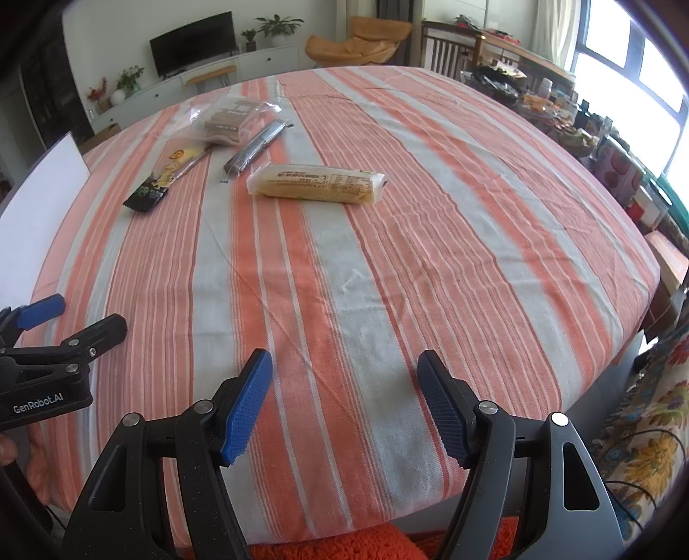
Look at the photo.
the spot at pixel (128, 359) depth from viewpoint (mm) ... 118
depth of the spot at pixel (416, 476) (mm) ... 90
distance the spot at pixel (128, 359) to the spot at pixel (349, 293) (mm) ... 142
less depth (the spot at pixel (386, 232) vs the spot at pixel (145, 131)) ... spot at pixel (386, 232)
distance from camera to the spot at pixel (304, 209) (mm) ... 180
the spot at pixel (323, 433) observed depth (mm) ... 103
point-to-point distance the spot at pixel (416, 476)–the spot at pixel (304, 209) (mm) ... 173
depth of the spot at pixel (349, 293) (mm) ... 142
